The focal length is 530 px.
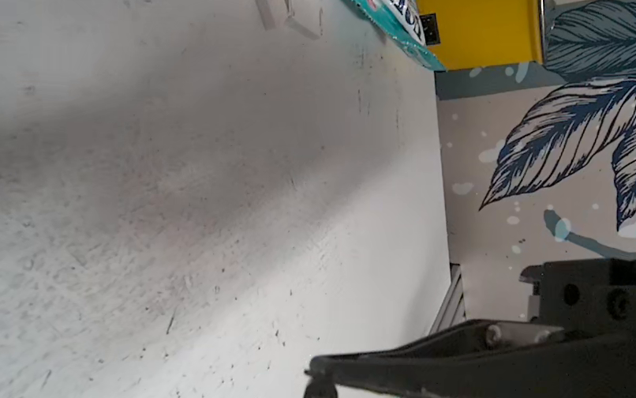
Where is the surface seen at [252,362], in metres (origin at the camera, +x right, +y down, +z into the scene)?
(-0.033, 0.078, 0.266)

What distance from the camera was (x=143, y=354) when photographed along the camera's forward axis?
0.647 feet

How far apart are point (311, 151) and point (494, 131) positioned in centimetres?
42.3

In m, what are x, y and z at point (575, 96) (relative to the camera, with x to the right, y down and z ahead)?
(0.301, -0.110, 0.632)

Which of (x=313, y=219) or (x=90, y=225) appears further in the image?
(x=313, y=219)

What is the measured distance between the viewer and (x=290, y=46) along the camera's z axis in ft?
1.029

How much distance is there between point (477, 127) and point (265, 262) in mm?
490

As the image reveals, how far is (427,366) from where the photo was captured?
0.408 ft

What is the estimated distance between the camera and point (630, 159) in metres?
0.622

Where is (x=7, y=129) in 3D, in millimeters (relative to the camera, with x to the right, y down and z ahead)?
(-89, -18, 154)

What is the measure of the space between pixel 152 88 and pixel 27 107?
55 mm

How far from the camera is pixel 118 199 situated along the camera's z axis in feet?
0.624

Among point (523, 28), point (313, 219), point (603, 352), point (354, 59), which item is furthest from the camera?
point (523, 28)

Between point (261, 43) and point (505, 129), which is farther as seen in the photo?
point (505, 129)

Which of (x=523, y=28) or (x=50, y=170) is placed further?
(x=523, y=28)

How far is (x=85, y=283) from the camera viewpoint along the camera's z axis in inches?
6.92

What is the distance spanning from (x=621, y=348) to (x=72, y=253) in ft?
0.526

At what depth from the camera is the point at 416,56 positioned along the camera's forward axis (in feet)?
1.456

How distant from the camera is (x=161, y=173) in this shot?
8.31 inches

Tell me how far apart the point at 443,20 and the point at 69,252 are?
0.440m

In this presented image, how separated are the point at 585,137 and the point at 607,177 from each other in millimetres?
52

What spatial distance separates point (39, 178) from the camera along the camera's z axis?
0.162 metres

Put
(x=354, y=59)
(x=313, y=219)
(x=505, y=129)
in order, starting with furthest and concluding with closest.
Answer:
(x=505, y=129) → (x=354, y=59) → (x=313, y=219)
